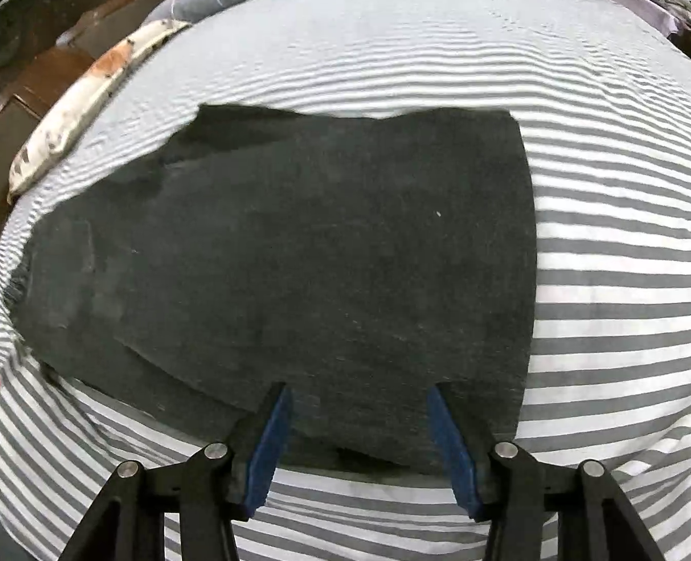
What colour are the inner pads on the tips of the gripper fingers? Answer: The inner pads on the gripper fingertips are blue.
Relative to the camera, is point (613, 262) farther off than point (386, 75)? Answer yes or no. Answer: no
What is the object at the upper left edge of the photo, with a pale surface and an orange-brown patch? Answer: It appears to be a cushion or pillow with a patterned, pale cover.
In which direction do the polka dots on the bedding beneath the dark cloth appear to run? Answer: The bedding is striped, not polka-dotted.
For this image, determine the depth of point (600, 214). Give it in inches. Number only. Answer: 5.6
What depth does the camera see the dark charcoal fabric pants at pixel (280, 269) at in inches? Number only. Answer: 7.0
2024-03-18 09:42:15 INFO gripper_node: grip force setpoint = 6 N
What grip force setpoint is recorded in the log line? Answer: The recorded grip force setpoint is 6 N.
